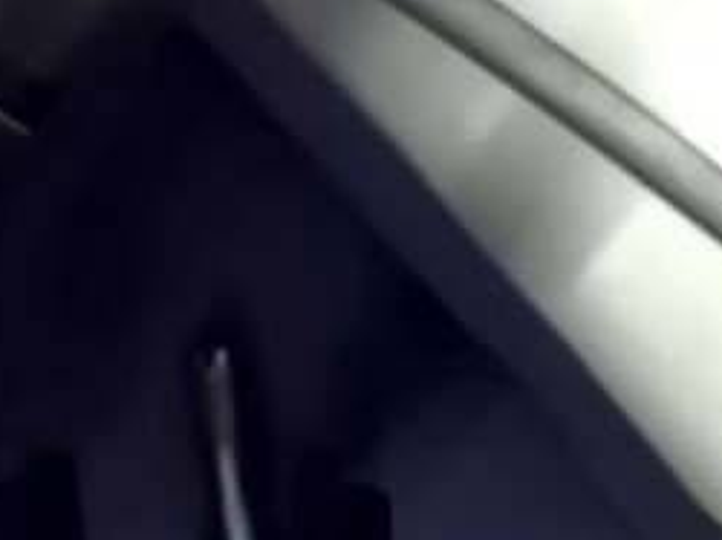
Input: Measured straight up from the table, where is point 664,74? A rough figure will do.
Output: approx. 0 inches
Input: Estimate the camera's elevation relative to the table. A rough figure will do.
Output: approx. 6 inches
